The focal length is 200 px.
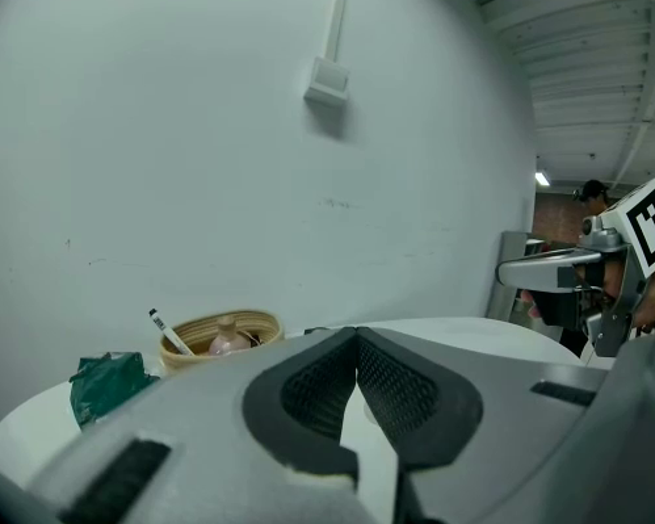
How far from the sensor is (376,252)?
1.736 ft

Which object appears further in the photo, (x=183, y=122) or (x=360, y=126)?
(x=360, y=126)

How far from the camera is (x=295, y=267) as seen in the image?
44.7 cm

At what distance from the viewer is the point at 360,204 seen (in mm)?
470

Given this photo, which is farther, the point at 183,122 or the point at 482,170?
the point at 482,170

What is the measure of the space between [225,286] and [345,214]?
310mm

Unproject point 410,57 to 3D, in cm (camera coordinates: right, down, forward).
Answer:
(24.4, -64.3, 39.2)

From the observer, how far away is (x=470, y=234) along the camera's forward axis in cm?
71.8

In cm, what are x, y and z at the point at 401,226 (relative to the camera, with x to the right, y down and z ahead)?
(21.3, -10.1, 54.2)

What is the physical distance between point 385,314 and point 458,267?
0.411 m

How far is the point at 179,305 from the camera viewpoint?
0.365 m

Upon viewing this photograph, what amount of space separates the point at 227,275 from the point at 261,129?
0.982 feet

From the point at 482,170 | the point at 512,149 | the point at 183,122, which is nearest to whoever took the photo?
the point at 183,122

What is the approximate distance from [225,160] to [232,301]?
28.1 cm

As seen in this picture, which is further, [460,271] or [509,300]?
[509,300]

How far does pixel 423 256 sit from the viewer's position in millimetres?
614

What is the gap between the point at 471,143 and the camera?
0.597 meters

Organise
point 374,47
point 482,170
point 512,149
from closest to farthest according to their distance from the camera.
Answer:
point 374,47 → point 482,170 → point 512,149

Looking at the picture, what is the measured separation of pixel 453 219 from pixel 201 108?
0.818m

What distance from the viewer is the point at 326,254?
0.470 m

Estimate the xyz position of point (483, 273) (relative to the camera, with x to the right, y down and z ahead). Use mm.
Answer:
(810, 88, 859)

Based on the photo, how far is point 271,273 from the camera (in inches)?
16.86

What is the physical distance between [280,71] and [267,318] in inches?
20.74
